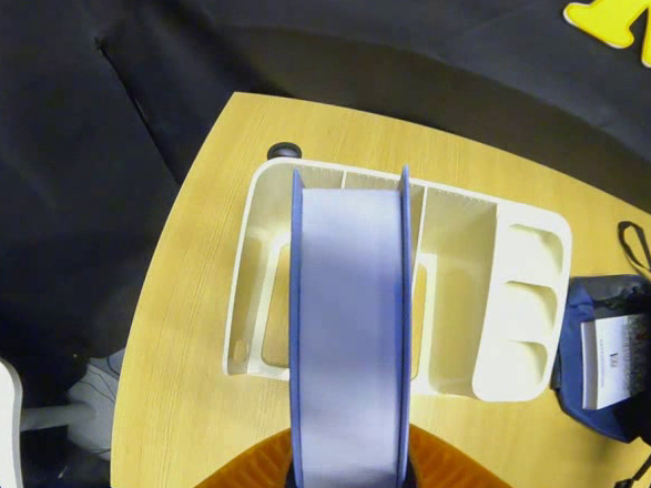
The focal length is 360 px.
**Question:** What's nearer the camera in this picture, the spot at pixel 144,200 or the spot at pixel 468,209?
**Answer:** the spot at pixel 468,209

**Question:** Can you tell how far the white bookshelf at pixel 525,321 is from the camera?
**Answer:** approx. 0.309 m

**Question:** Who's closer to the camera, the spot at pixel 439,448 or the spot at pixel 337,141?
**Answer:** the spot at pixel 439,448

